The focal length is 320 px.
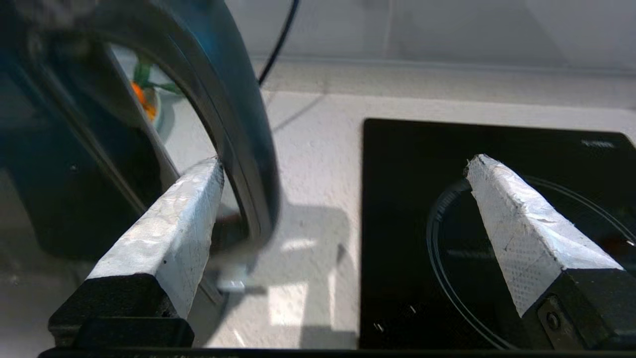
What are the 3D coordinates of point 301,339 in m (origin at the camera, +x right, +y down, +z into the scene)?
(-0.014, 0.120, 0.245)

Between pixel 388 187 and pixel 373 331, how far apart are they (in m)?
0.147

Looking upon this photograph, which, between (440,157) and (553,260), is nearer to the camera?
(553,260)

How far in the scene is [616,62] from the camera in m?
0.402

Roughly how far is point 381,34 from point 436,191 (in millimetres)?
213

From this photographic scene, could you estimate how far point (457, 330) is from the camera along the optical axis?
0.246m

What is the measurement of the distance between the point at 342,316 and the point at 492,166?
0.609 feet

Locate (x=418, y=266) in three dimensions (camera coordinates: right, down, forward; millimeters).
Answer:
(87, 73, 280)

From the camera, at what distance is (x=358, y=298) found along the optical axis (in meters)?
0.264

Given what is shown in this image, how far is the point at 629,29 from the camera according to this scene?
372mm

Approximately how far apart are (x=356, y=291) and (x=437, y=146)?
20.3 cm

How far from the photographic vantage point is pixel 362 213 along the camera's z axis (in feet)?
1.040

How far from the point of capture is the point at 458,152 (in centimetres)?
37.2

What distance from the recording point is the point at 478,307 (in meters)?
0.258

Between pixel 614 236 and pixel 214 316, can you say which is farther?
pixel 614 236

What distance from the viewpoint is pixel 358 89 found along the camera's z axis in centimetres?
43.8

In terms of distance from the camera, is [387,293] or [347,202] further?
[347,202]
